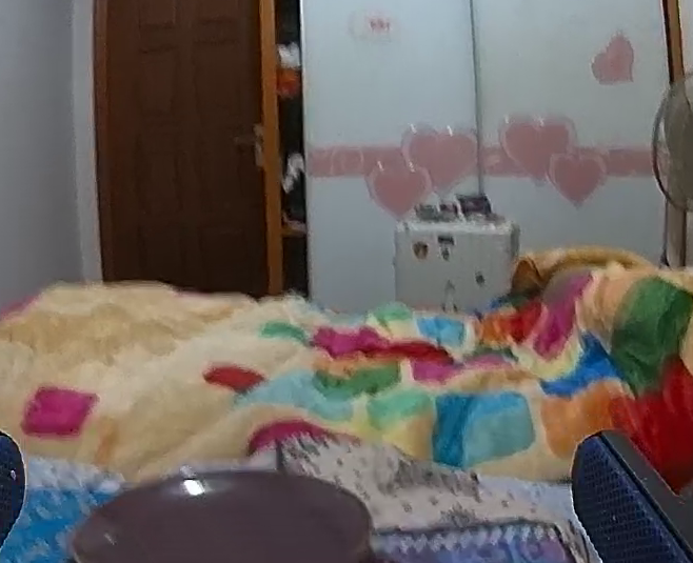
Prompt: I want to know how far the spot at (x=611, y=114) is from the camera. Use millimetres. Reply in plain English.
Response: Looking through the camera, the spot at (x=611, y=114) is about 2195 millimetres away.

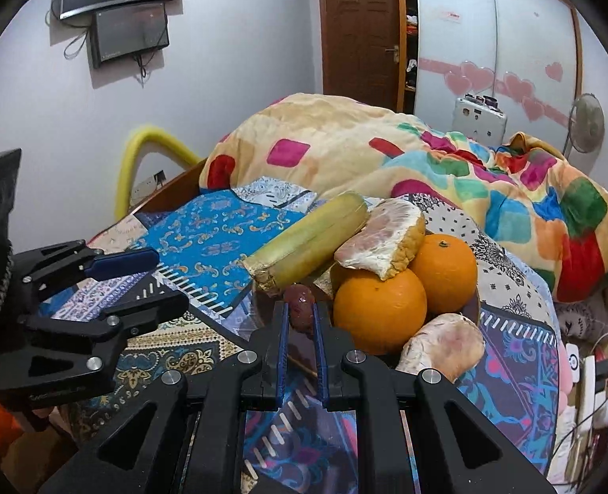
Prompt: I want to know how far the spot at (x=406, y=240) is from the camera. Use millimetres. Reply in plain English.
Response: Looking through the camera, the spot at (x=406, y=240) is about 153 millimetres away.

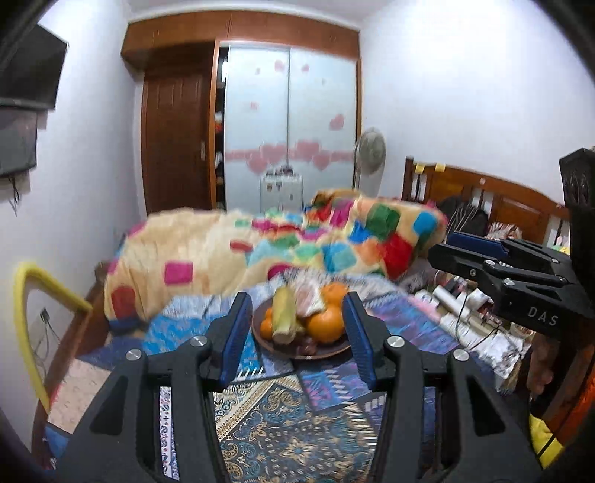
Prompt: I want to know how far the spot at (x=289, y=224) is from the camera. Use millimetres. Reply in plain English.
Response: Looking through the camera, the spot at (x=289, y=224) is about 1120 millimetres away.

